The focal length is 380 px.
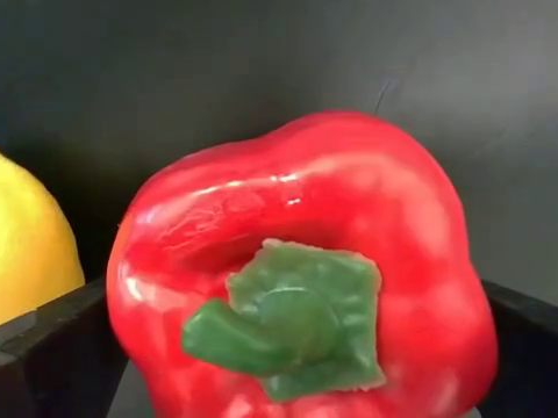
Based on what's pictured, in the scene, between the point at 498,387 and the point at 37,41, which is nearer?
the point at 498,387

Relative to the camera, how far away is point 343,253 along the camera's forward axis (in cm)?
6.9

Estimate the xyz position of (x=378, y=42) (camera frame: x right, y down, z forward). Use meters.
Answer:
(0.031, -0.052, 0.119)

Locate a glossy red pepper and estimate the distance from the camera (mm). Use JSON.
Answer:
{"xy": [301, 273], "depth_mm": 68}

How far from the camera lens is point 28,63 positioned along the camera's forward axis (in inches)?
4.63

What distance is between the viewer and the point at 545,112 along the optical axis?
0.125 m

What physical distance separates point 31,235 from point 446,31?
13.3cm

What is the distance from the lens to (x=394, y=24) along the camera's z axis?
118 mm

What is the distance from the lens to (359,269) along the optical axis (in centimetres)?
6.8

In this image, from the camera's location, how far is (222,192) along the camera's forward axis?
0.068m

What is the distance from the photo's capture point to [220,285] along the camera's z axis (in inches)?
2.80

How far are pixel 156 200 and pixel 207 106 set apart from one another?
61mm

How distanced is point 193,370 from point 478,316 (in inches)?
2.09

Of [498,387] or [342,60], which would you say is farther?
[342,60]

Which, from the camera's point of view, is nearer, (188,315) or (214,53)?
(188,315)

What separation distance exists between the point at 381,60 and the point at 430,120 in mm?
25

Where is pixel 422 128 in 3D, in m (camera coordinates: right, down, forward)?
(0.046, -0.026, 0.126)

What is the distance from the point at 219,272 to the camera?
71 mm
